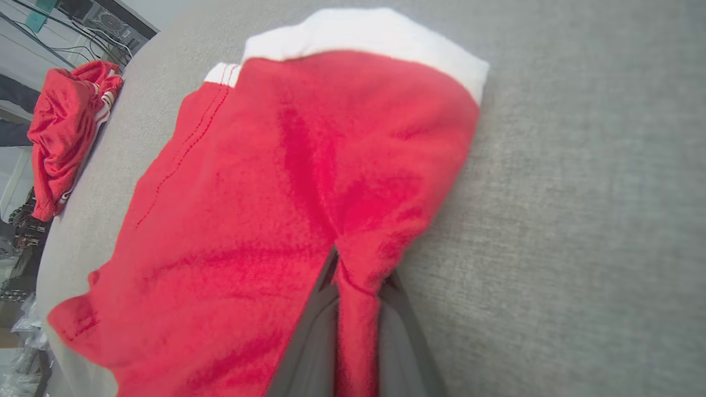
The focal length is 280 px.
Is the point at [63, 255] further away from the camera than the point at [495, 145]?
yep
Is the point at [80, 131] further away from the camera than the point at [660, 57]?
yep
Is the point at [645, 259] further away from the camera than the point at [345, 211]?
nope
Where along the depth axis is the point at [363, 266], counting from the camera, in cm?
7.8 centimeters
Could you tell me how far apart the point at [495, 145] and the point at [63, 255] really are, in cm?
43.3 centimeters
